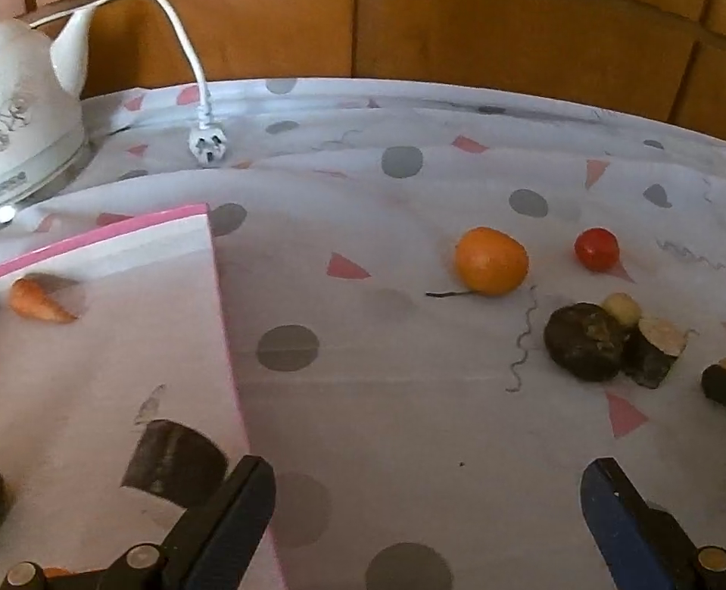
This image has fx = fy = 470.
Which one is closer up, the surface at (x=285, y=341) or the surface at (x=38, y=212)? the surface at (x=285, y=341)
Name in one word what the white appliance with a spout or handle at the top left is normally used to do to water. Boil
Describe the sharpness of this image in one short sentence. The image is slightly soft and grainy, but the objects are still easy to make out.
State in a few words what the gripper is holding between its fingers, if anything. Nothing, it's empty
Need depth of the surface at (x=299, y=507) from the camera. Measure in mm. around 161 mm
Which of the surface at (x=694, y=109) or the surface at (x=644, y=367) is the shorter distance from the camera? the surface at (x=644, y=367)
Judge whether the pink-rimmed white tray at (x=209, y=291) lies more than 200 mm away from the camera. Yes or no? yes
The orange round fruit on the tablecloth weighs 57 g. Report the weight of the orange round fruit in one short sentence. The orange round fruit weighs 57 g.
